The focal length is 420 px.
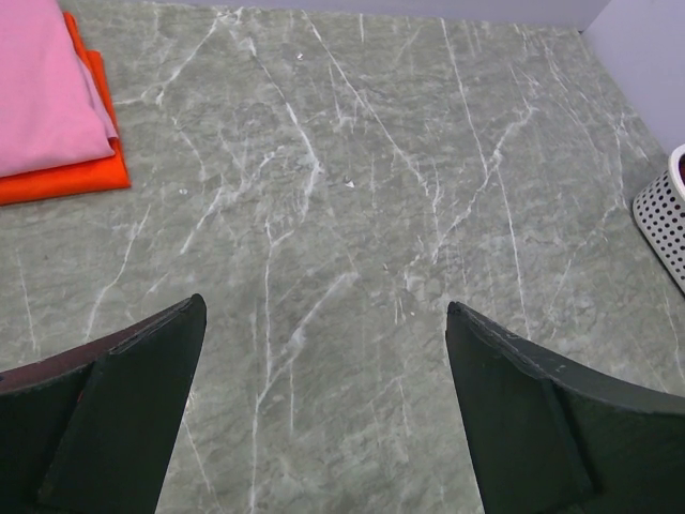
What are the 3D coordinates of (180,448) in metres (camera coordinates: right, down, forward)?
(-0.122, 0.143, 0.315)

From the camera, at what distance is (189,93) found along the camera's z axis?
0.46 metres

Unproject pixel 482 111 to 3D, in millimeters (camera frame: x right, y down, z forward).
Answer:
(203, -213, 600)

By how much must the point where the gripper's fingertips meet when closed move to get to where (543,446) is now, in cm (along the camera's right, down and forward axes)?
(4.4, 1.7, -7.1)

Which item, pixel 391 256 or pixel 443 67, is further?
pixel 443 67

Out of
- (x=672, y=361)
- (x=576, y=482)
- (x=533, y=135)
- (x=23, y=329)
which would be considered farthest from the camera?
(x=533, y=135)

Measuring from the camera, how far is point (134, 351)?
9.9cm

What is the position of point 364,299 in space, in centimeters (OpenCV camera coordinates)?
(2.3, 3.9, 41.5)

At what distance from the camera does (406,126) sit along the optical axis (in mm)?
539

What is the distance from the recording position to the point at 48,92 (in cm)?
36.0

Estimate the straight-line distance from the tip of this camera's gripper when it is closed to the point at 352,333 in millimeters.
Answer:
253

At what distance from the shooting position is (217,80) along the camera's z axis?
47.8cm

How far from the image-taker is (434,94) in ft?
1.92

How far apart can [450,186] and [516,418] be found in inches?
17.86

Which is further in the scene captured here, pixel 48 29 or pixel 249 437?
pixel 48 29

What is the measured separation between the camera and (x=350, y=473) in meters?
0.34

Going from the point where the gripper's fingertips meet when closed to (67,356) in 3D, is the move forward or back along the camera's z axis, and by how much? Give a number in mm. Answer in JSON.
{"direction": "back", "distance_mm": 59}

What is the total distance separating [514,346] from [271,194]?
36.4 centimetres

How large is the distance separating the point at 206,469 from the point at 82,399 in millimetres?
273

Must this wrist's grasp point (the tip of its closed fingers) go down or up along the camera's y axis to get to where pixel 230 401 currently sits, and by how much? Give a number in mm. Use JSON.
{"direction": "down", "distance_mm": 97}

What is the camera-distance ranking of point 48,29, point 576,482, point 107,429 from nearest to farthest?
point 576,482 < point 107,429 < point 48,29

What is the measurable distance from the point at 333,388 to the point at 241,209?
0.635 ft

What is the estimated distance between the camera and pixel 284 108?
49.0cm

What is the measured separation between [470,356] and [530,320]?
1.267 feet

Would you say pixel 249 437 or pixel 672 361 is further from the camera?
pixel 672 361

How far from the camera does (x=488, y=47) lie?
679mm

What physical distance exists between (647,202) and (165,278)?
625 millimetres
